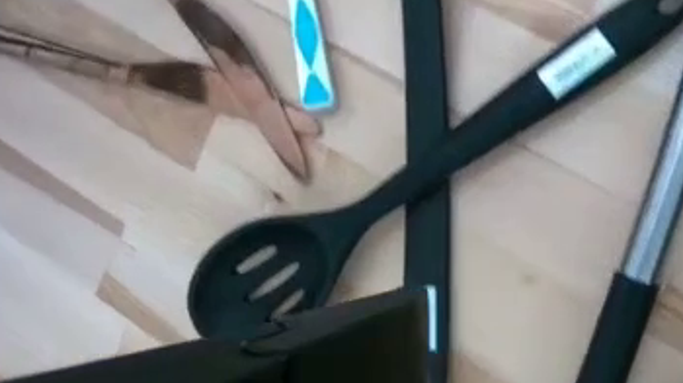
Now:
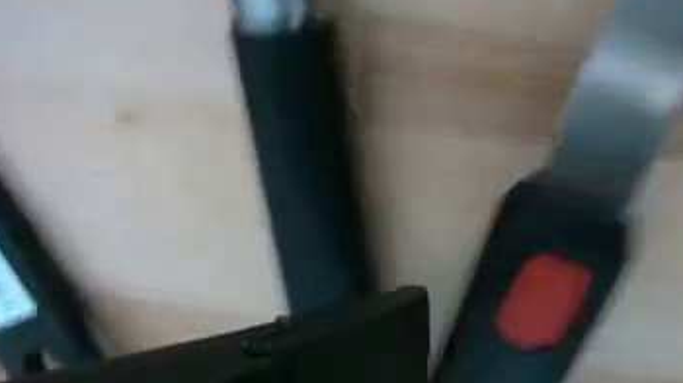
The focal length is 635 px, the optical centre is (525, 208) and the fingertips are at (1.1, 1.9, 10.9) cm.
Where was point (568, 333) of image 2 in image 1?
out of view
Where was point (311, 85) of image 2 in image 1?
[638, 308]
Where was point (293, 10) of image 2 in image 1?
[647, 273]
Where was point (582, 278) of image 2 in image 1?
out of view
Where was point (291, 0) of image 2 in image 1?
[648, 268]
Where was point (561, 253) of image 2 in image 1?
out of view
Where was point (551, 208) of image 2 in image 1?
out of view
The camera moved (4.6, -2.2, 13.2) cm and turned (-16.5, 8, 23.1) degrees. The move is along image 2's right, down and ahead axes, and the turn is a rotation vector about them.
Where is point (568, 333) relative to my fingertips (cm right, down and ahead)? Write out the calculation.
In image 1: out of view, so can't triangulate
Depth ≈ 11.8 cm
Right of the camera = (x - centre x) × depth / focal length = (568 - 525) × 11.8 / 635 = 0.8 cm
Down from the camera = (y - centre y) × depth / focal length = (333 - 208) × 11.8 / 635 = 2.3 cm
Offset = (right, down, depth) - fingertips = (0.8, 2.3, 11.8) - (1.1, 1.9, 10.9) = (-0.3, 0.4, 0.9) cm
Between the fingers? maybe
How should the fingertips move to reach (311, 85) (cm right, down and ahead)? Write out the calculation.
In image 1: (638, 308)
Lens distortion: small
Without the rotation = (638, 308) rotated by (16.5, -8, -23.1) degrees = (543, 94)
Parallax in x = 543 - 311 = 232 px
Pixels from centre = 543 - 525 = 18 px
Depth = (focal length × move right - pixels from centre × move ahead) / parallax = (635 × 4.6 - 18 × 13.2) / 232 = (2921 - 237.6) / 232 = 2683.4 / 232 = 11.6 cm
Right of the camera = (x - centre x) × depth / focal length = (311 - 525) × 11.6 / 635 = -3.9 cm
Down from the camera = (y - centre y) × depth / focal length = (85 - 208) × 11.6 / 635 = -2.2 cm
Offset = (right, down, depth) - fingertips = (-3.9, -2.2, 11.6) - (1.1, 1.9, 10.9) = (-5.0, -4.1, 0.7) cm
Between the fingers? no
